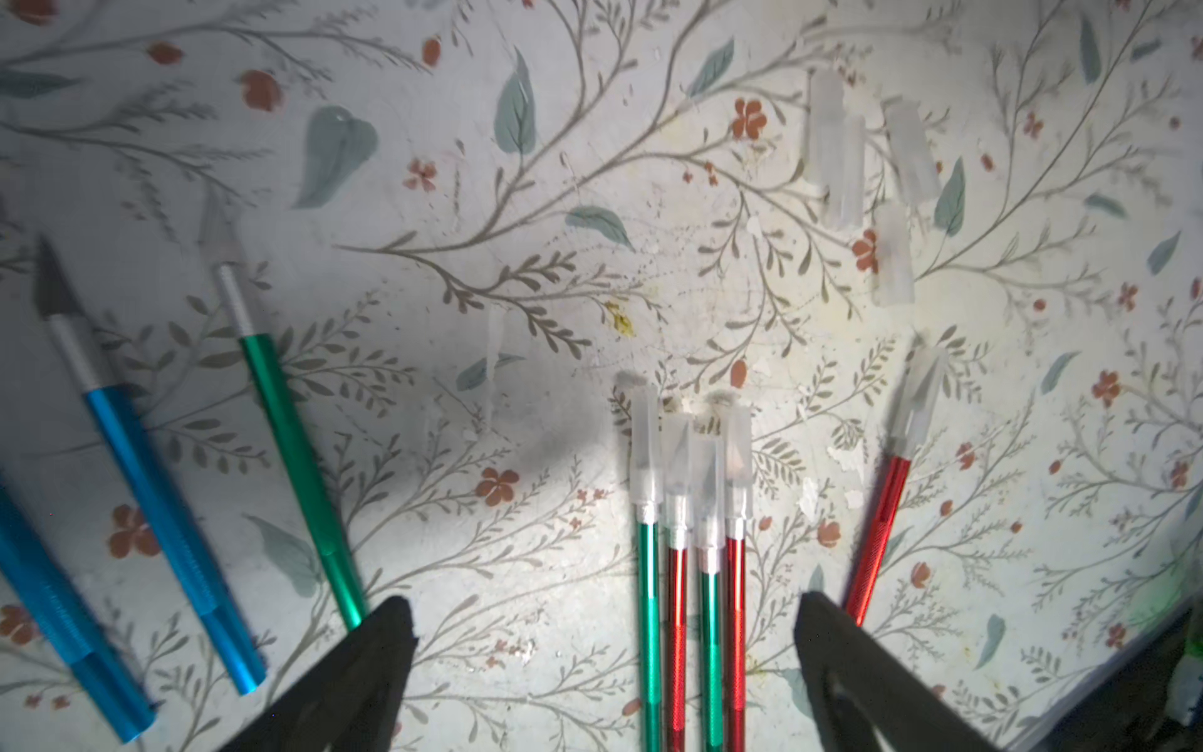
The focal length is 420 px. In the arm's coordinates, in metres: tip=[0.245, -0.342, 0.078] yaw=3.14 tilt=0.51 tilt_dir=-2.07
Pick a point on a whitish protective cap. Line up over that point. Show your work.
Whitish protective cap: pixel (645, 398)
Where the gripper would land: (557, 517)
Offset right in the image ~ 0.033 m
Offset up in the image ~ 0.041 m
Image right, in the arm's axes = (cos(yaw), sin(yaw)) = (cos(3.14), sin(3.14)) = (-1.000, 0.002)
Image up, in the arm's axes = (-sin(yaw), cos(yaw)) = (-0.002, -1.000)
Move = offset right * image right + offset up * image up = 0.033 * (-1.000, 0.002) + 0.041 * (-0.002, -1.000) = (-0.033, -0.041) m
Goal = tip + move = (0.245, -0.342) + (-0.033, -0.041) = (0.212, -0.383) m
Distance to move = sqrt((-0.033)**2 + (-0.041)**2) = 0.053 m
Lined up before moving (within 0.02 m)? 0.053 >= 0.02, so no
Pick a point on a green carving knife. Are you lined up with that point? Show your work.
Green carving knife: pixel (219, 244)
Where the gripper would land: (557, 517)
Offset right in the image ~ -0.101 m
Offset up in the image ~ 0.088 m
Image right, in the arm's axes = (cos(yaw), sin(yaw)) = (cos(3.14), sin(3.14)) = (-1.000, 0.002)
Image up, in the arm's axes = (-sin(yaw), cos(yaw)) = (-0.002, -1.000)
Move = offset right * image right + offset up * image up = -0.101 * (-1.000, 0.002) + 0.088 * (-0.002, -1.000) = (0.101, -0.088) m
Goal = tip + move = (0.245, -0.342) + (0.101, -0.088) = (0.346, -0.430) m
Distance to move = sqrt(0.101**2 + (-0.088)**2) = 0.134 m
Lined up (within 0.02 m)? 0.134 >= 0.02, so no
